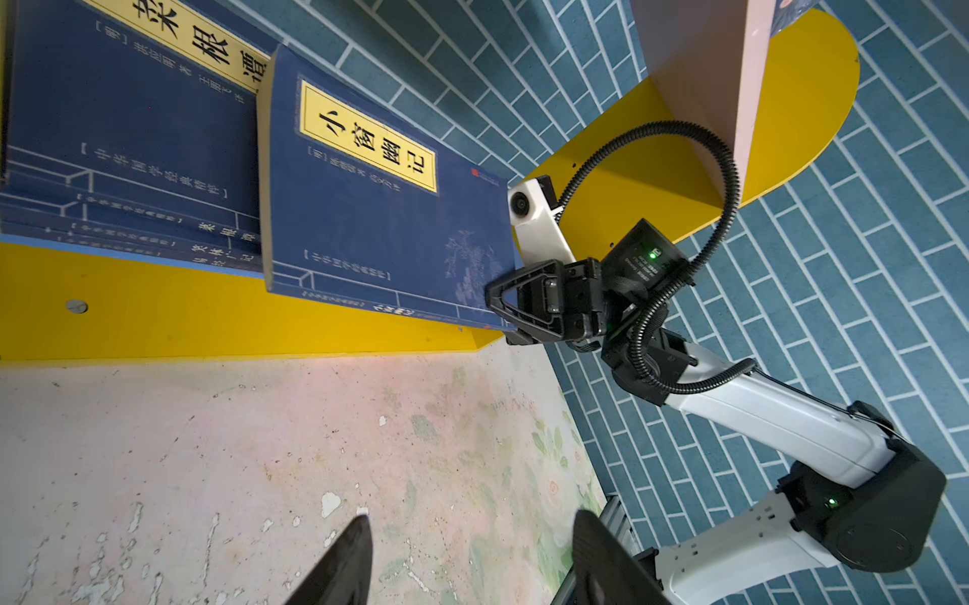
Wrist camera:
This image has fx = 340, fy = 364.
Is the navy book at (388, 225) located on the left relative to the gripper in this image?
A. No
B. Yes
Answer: B
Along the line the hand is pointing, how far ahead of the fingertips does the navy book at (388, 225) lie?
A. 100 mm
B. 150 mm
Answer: B
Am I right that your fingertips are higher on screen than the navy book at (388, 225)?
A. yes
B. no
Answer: B
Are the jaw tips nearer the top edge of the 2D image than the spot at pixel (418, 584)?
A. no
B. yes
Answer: B
